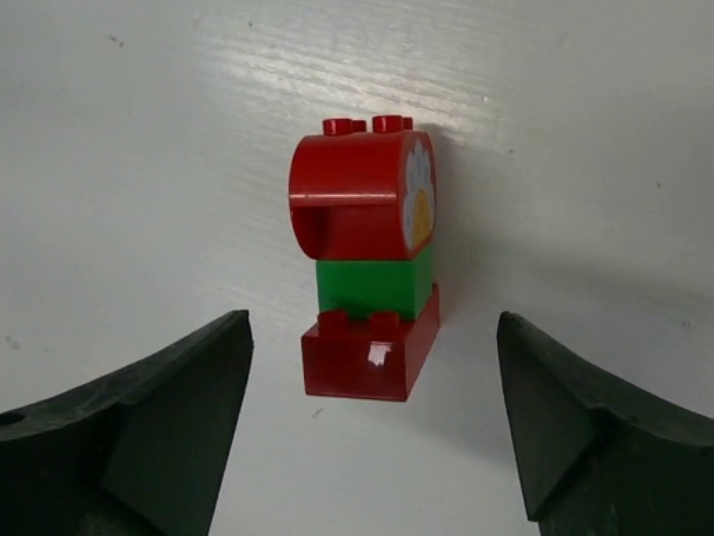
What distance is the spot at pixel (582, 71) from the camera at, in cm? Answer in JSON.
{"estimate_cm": 17.7}
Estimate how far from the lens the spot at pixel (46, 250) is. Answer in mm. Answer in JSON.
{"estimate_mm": 262}
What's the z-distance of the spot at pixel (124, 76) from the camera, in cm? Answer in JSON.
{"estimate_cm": 22.9}
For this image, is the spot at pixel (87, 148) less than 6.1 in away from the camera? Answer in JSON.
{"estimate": false}
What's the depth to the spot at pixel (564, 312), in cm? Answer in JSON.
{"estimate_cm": 19.7}
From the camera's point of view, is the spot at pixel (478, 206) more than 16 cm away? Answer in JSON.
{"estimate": true}
